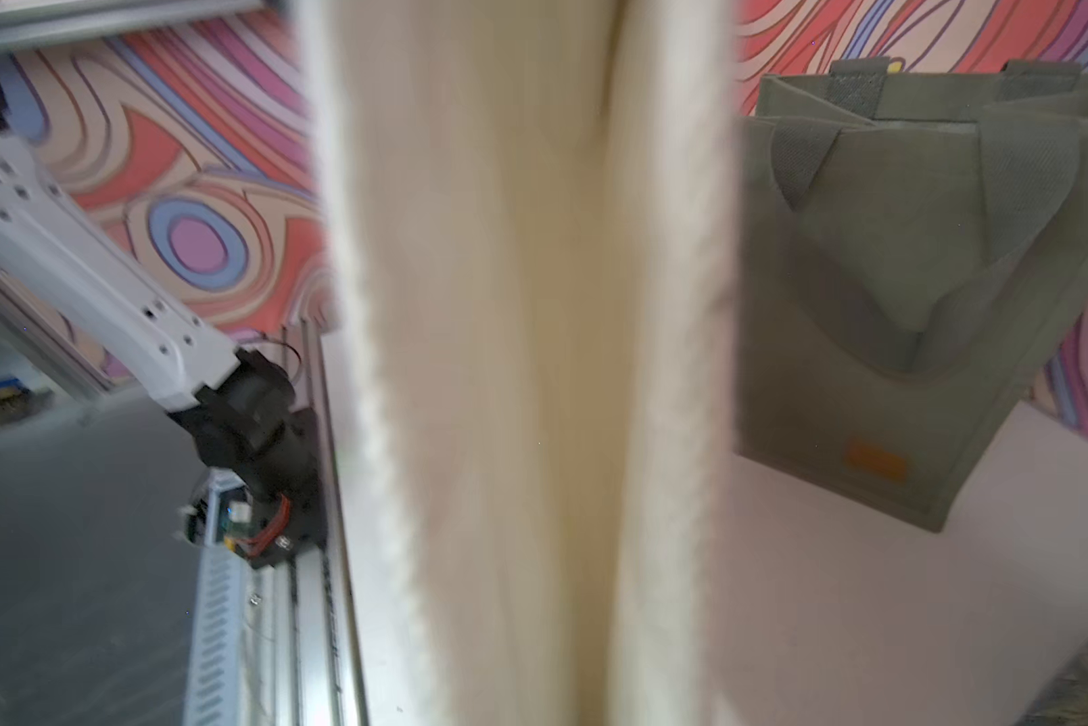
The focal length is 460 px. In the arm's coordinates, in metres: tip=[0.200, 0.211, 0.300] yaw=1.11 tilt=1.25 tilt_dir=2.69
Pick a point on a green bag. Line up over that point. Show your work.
Green bag: pixel (947, 203)
Where the gripper would land: below the image
Gap right in the image ≈ 0.234 m
Gap up in the image ≈ 0.262 m
Image right, in the arm's axes = (cos(yaw), sin(yaw)) = (cos(1.11), sin(1.11)) = (0.445, 0.896)
Image up, in the arm's axes = (-sin(yaw), cos(yaw)) = (-0.896, 0.445)
Move = gap right · image right + gap up · image up = 0.234 · (0.445, 0.896) + 0.262 · (-0.896, 0.445) = (-0.131, 0.326) m
Goal = tip + move = (0.200, 0.211) + (-0.131, 0.326) = (0.069, 0.537) m
Length of the move = √((-0.131)² + 0.326²) = 0.351 m
Already lined up (within 0.02 m)? 0.351 ≥ 0.02, so no
